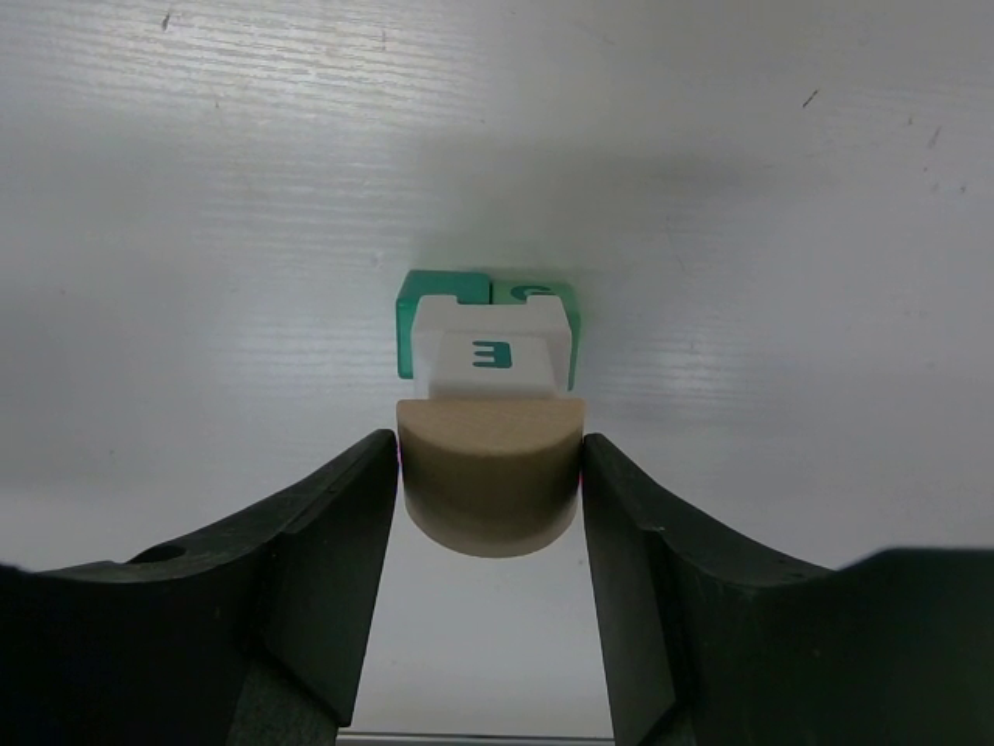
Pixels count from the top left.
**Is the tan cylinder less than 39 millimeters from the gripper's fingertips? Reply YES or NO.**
YES

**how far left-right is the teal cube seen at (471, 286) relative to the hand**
The left/right gap between the gripper fingers and the teal cube seen at (471, 286) measures 8 millimeters to the left.

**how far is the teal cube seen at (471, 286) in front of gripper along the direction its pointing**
Along where the gripper points, the separation between its tips and the teal cube seen at (471, 286) is 76 millimeters.

